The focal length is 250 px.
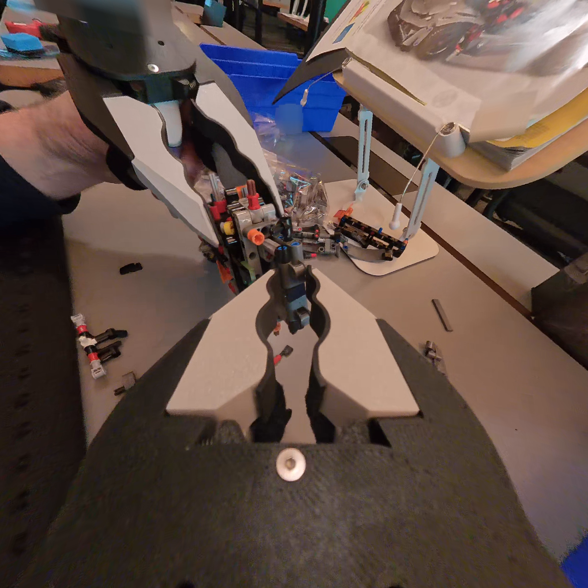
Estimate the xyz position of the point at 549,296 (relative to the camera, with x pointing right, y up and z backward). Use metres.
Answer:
(0.349, -0.004, -0.337)

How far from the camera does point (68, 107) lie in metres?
0.178

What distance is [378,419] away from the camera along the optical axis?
0.204 ft

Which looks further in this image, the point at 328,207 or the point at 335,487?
the point at 328,207

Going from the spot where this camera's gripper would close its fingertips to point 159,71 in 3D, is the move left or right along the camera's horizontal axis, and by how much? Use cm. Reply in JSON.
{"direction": "left", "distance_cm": 8.5}

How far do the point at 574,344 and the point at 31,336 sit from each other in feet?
1.928

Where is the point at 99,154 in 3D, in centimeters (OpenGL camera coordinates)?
(-15.7, 11.2, -19.9)

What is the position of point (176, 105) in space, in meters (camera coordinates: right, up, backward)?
(-0.085, 0.136, -0.178)

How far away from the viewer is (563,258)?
992mm

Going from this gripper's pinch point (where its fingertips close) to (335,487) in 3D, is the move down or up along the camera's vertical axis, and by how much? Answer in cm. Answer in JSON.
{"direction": "down", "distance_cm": 5.1}

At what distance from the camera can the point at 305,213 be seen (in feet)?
1.198

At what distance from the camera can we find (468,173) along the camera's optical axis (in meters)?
0.219

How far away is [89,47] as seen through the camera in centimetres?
14.1

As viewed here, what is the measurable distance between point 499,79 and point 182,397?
326mm

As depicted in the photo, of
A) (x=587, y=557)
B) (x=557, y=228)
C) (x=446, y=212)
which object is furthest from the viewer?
(x=557, y=228)

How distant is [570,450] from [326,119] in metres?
0.710

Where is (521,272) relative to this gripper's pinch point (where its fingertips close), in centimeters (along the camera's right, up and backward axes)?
(37.6, 2.0, -25.6)

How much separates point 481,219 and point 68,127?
0.626 metres

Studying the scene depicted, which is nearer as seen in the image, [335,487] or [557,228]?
[335,487]

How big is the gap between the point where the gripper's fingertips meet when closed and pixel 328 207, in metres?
0.283

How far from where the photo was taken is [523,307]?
1.177 ft

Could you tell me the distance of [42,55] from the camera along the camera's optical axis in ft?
1.774

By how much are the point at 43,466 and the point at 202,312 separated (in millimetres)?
157

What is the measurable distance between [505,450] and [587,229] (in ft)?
3.689

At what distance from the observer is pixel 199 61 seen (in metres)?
0.174

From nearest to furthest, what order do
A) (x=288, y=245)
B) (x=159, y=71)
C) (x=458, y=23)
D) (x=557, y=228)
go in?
(x=288, y=245) → (x=159, y=71) → (x=458, y=23) → (x=557, y=228)

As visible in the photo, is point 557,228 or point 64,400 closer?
point 64,400
